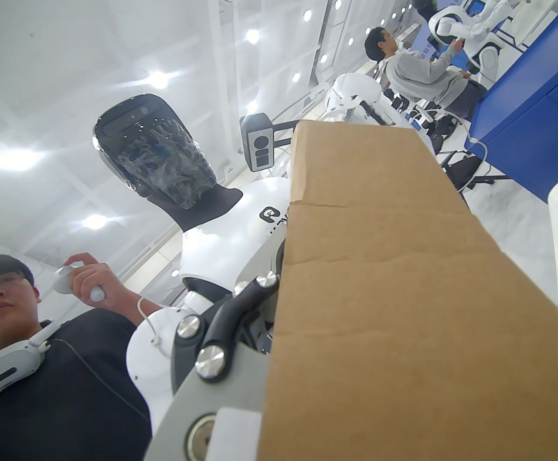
The estimated distance from the cardboard located at (382, 304) to the spot at pixel (477, 248) is 43 millimetres.
From the camera's viewpoint, the farther of the spot at pixel (474, 145) and the cardboard located at (382, 304) is the spot at pixel (474, 145).
The spot at pixel (154, 382) and the spot at pixel (362, 248) sit about 371 millimetres from each other.
The camera sees the spot at pixel (362, 248) at a depth of 77 millimetres.
